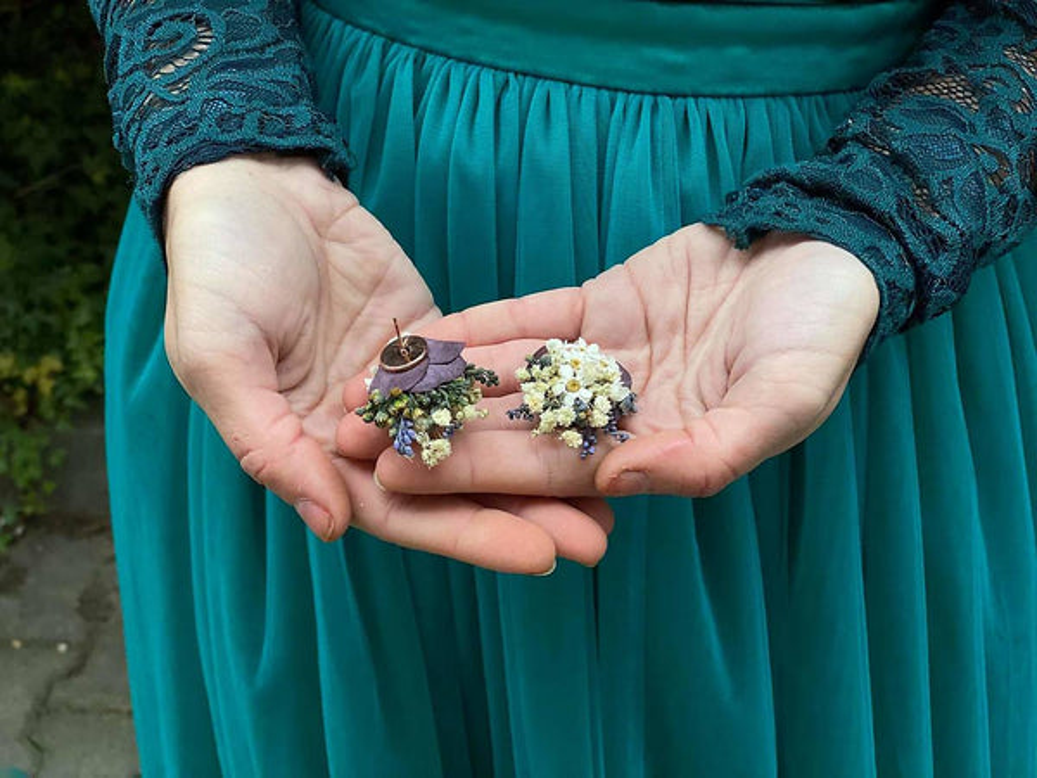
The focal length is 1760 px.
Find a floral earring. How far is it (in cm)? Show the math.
Pixel: (424, 395)
Opposite edges: (405, 455), (441, 341)
Apparent span = sqrt((441 - 405)^2 + (455 - 341)^2) = 120 px
True span ≈ 3.3 cm
Depth = focal length * true span / apparent span = 1760 * 3.3 / 120 = 48.4 cm
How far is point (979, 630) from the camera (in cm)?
57.7
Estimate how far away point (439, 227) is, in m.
0.551
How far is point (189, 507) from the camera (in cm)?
60.5
